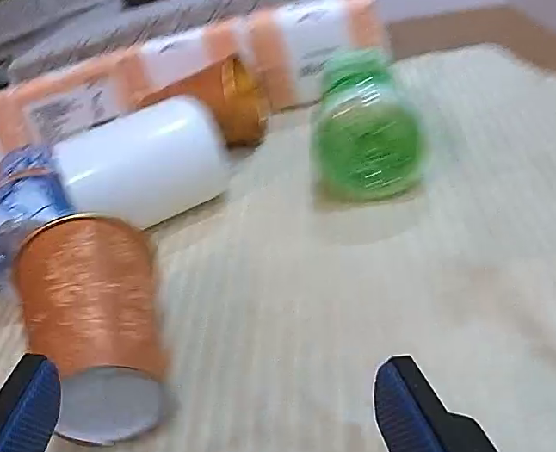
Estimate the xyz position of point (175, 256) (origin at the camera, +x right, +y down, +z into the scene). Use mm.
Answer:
(-61, 18, 311)

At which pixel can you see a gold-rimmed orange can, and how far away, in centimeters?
(233,99), 37.9 centimeters

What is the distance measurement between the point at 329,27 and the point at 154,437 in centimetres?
33.6

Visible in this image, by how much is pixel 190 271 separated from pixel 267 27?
22.5cm

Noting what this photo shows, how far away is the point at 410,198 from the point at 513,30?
1408 millimetres

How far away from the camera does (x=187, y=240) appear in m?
0.32

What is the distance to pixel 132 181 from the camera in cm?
30.7

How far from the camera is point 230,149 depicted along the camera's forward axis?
414 mm

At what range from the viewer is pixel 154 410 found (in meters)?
0.21

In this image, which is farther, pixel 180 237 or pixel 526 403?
pixel 180 237

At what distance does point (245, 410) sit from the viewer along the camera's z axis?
20.9 cm

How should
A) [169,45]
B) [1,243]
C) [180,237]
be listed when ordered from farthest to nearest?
[169,45], [180,237], [1,243]

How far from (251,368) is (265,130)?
0.789 feet

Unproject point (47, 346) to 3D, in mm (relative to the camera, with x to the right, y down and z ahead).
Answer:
(-88, 47, 187)

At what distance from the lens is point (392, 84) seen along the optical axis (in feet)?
0.98

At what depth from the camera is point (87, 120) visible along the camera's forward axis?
451 mm

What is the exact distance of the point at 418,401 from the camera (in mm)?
99

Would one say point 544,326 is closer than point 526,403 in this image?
No
